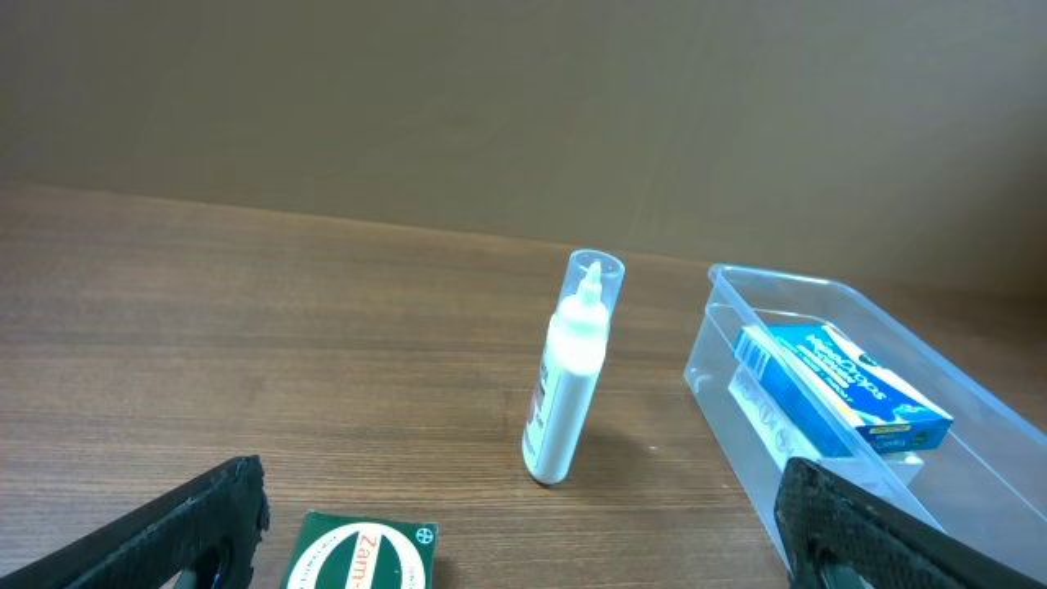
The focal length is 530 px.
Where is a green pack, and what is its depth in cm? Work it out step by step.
Location: (357, 553)
Edge pixels: (295, 549), (432, 564)
Apparent span = √((432 − 295)² + (564 − 549)²) = 138 px
Real span ≈ 5.9 cm
Distance from the camera = focal length × real span / apparent span = 530 × 5.9 / 138 = 22.7 cm
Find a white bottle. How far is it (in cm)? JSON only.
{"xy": [579, 324], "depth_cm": 27.5}
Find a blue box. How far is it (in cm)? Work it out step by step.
Location: (892, 416)
Edge pixels: (747, 329), (908, 450)
Apparent span = √((908 − 747)² + (450 − 329)²) = 201 px
Real span ≈ 11.9 cm
Distance from the camera = focal length × real span / apparent span = 530 × 11.9 / 201 = 31.4 cm
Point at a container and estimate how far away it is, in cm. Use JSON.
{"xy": [969, 485], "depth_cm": 31.2}
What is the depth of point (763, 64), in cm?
55.6
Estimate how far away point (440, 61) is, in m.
0.510
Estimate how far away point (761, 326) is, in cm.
32.8
